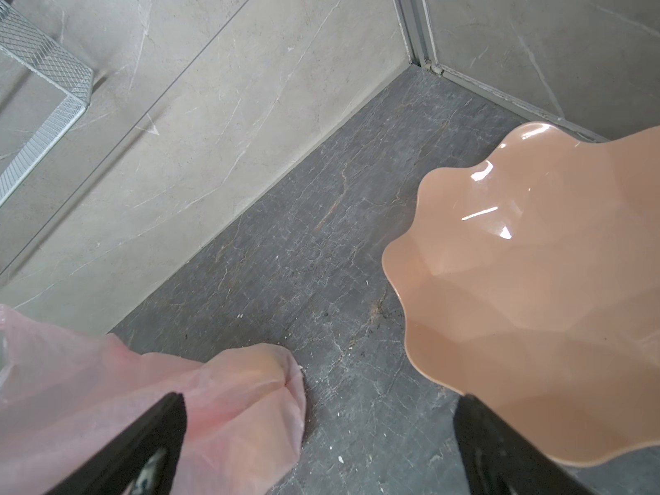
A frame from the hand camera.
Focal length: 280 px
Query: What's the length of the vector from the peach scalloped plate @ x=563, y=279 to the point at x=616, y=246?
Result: 0.044 metres
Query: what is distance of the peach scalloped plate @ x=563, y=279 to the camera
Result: It's 0.257 metres away.
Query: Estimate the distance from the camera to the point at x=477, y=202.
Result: Looks like 0.301 metres.
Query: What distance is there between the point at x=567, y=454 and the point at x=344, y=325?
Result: Somewhere around 0.222 metres.
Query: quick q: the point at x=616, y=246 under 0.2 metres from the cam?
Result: No.
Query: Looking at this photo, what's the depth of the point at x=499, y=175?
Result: That's 0.290 metres.
